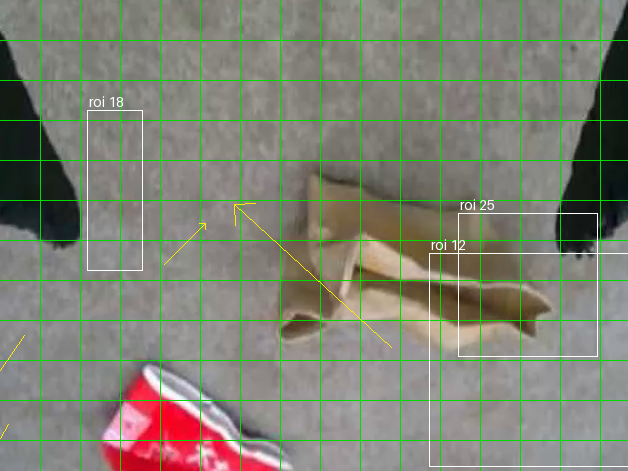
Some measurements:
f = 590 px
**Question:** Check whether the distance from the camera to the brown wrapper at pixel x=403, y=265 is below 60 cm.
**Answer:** Yes.

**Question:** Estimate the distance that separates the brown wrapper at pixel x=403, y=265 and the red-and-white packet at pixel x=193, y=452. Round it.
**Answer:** 28 cm.

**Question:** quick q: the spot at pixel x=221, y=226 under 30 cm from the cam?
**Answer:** No.

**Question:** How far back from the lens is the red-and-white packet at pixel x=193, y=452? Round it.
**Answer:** 54 cm.

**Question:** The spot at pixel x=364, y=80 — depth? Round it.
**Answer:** 36 cm.

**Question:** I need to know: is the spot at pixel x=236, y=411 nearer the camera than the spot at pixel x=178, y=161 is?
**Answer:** No.

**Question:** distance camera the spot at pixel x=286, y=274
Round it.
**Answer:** 38 cm.

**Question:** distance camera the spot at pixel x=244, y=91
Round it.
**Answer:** 36 cm.

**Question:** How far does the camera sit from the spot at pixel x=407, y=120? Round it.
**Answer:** 37 cm.

